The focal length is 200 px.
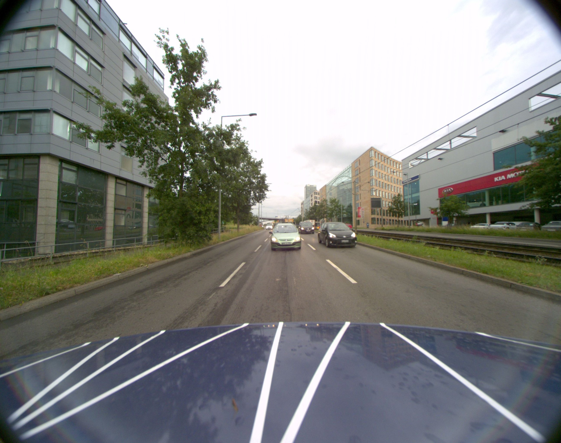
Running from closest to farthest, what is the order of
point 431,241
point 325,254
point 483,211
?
point 325,254 → point 431,241 → point 483,211

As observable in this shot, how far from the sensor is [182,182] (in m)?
12.4

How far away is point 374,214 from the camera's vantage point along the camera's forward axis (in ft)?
224

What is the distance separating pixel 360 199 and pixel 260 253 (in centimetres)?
7624

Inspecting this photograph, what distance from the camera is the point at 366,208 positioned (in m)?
73.8

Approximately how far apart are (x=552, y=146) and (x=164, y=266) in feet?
95.6

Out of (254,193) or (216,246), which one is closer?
(216,246)

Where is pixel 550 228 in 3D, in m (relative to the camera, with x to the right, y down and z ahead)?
(30.38, 0.50, 22.25)

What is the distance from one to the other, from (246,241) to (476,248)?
16.0 meters

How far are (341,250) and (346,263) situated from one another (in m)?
3.37

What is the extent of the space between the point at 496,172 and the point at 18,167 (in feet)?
193

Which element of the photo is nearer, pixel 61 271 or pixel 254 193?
pixel 61 271

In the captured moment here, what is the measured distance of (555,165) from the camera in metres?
16.7

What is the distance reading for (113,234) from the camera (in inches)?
811

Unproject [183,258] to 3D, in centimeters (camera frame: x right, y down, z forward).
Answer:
(-468, 166, 942)

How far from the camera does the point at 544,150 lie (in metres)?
17.3

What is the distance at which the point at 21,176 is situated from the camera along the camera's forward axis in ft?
55.8

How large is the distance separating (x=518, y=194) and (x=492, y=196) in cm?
3074

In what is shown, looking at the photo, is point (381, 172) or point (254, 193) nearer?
point (254, 193)

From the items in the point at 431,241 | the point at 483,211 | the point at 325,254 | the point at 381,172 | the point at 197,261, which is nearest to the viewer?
the point at 197,261

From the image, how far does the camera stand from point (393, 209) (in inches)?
1616

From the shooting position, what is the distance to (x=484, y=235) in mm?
23088

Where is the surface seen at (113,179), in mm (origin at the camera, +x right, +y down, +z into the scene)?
(-17601, -4641, 20575)
